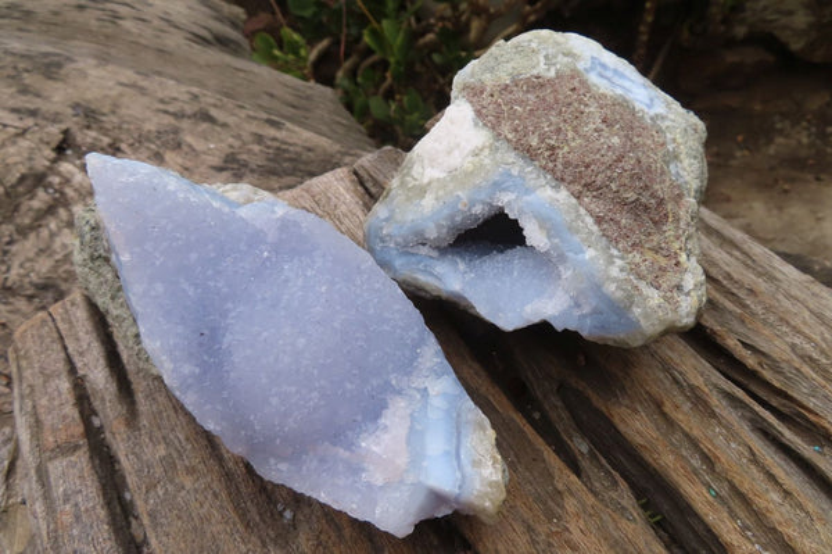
the blue lace agate specimen located at (294, 350) real-world length (mm) = 120
depth to the blue lace agate specimen located at (294, 350) (mm) = 190
